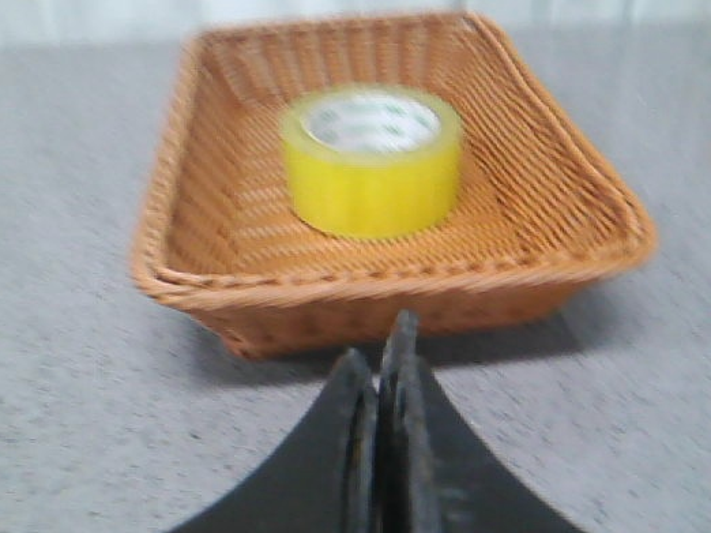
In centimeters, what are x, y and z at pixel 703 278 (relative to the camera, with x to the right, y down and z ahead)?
(20.1, 0.7, 37.9)

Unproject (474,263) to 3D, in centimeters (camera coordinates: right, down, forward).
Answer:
(5.2, -0.1, 28.8)

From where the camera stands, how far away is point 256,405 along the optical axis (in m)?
0.318

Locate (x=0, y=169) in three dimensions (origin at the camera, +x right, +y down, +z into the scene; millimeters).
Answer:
(-261, -71, 508)

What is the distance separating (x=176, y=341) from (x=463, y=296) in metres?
0.156

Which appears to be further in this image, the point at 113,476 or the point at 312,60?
the point at 312,60

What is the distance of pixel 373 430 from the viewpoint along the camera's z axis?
0.105 metres

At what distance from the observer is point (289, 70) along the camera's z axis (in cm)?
55.1

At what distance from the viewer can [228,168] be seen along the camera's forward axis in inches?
17.99

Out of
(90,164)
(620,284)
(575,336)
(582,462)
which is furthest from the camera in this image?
(90,164)

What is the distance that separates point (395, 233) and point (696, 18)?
1.841ft

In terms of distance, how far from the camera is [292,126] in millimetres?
403

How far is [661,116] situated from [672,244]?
18.8cm

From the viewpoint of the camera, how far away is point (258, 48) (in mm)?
542

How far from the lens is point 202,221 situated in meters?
0.374

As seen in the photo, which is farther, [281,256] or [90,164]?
[90,164]

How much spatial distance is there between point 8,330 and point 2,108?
0.313 meters

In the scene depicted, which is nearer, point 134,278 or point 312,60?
point 134,278

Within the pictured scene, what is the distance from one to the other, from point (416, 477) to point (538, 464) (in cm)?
22.6

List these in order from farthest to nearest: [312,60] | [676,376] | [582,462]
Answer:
[312,60], [676,376], [582,462]

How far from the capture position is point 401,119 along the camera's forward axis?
1.413 feet

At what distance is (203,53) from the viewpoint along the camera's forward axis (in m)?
0.516

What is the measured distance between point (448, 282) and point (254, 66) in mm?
335
